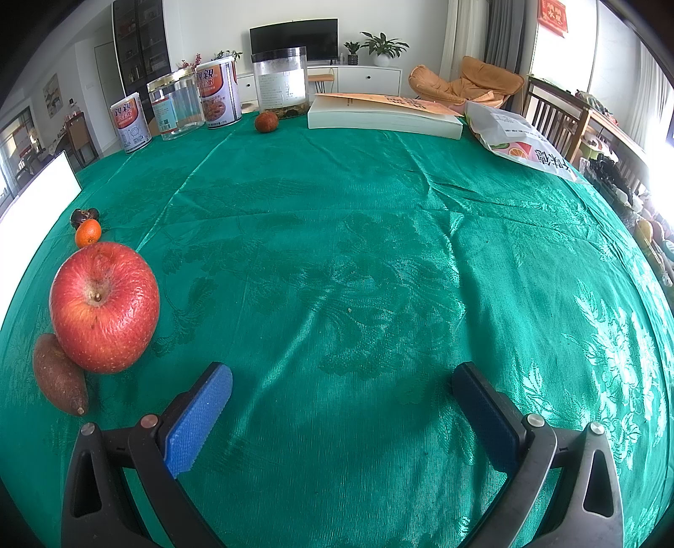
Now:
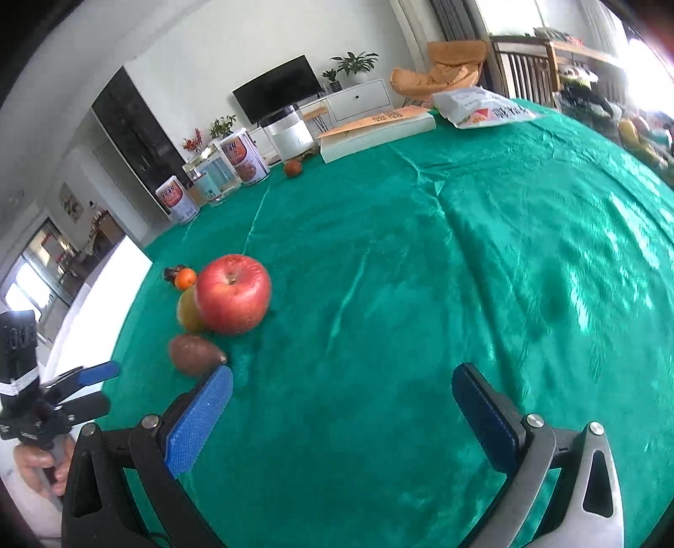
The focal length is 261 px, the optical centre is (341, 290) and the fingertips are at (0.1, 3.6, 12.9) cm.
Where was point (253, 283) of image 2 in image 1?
[124, 311]
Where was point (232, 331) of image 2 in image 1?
[97, 373]
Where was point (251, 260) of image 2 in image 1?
[136, 260]
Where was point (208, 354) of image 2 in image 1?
[66, 392]
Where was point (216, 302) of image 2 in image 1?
[68, 332]
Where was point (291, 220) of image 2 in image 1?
[236, 190]
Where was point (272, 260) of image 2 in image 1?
[184, 248]
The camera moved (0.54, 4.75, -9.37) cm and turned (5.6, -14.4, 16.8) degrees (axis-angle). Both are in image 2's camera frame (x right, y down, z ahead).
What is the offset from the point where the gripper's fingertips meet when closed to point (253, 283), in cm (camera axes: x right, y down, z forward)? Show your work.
In image 1: (124, 311)
Lens distortion: too large to triangulate
Depth ≈ 19.7 cm
Right of the camera ≈ -6.9 cm
Down from the camera ≈ -0.6 cm
Offset = (right, down, depth) - fingertips = (-6.9, -0.6, 19.7) - (0.1, 3.6, 12.9) = (-7.0, -4.2, 6.8) cm
Between the fingers? no
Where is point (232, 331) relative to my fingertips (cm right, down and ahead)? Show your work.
In image 1: (97, 373)
Lens distortion: too large to triangulate
Depth ≈ 19.7 cm
Right of the camera ≈ -8.8 cm
Down from the camera ≈ 3.3 cm
Offset = (right, down, depth) - fingertips = (-8.8, 3.3, 19.7) - (0.1, 3.6, 12.9) = (-8.9, -0.3, 6.8) cm
Between the fingers? no
